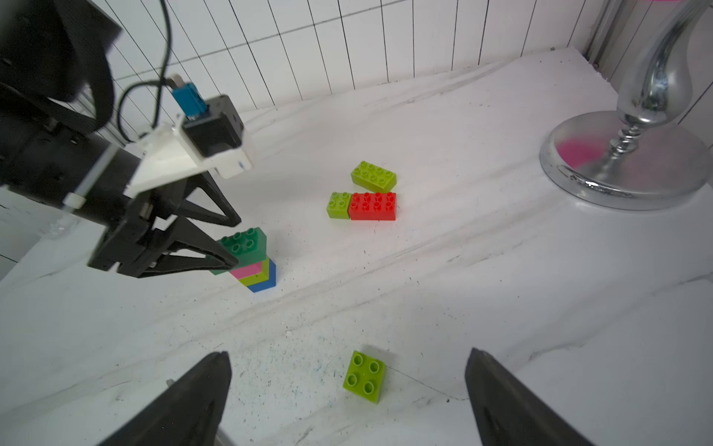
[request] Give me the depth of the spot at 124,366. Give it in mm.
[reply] 313 mm
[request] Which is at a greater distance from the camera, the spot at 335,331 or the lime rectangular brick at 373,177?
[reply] The lime rectangular brick at 373,177
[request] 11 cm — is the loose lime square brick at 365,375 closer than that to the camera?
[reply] No
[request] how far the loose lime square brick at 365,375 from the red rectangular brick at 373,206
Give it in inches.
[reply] 7.4 in
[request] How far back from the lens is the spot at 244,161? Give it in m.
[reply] 0.192 m
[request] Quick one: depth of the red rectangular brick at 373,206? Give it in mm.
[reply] 339 mm
